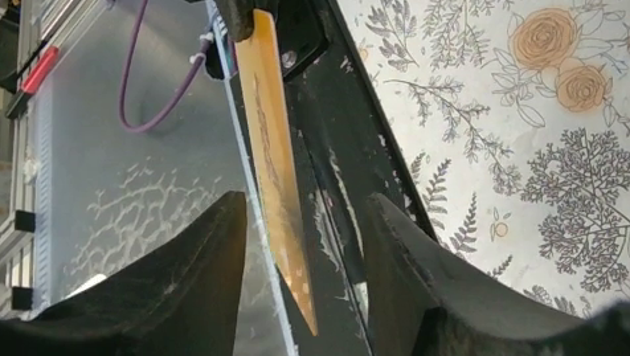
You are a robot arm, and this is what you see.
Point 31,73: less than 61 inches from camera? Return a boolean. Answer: True
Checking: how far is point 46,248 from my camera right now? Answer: Looks like 71.5 centimetres.
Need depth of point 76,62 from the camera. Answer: About 80.6 centimetres.
